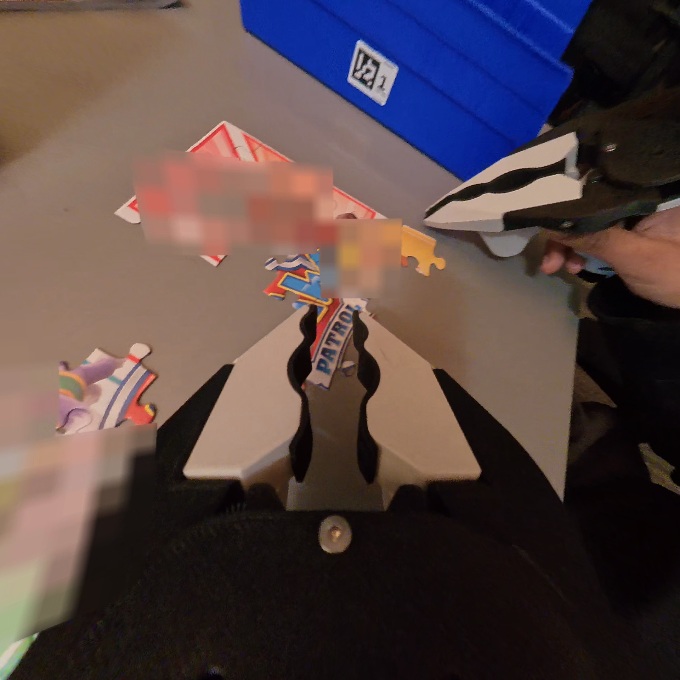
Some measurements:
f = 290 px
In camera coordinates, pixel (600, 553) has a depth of 20.4 cm.
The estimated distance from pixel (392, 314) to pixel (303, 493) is 12.8 cm.
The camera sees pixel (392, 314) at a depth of 20.8 cm.
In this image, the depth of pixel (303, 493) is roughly 15.2 cm.
